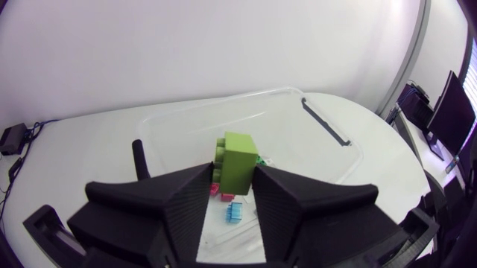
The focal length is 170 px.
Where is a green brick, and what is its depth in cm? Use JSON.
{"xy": [235, 149], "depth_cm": 9.6}
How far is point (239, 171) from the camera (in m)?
0.098
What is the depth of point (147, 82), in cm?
44.1
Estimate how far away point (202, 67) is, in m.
0.471
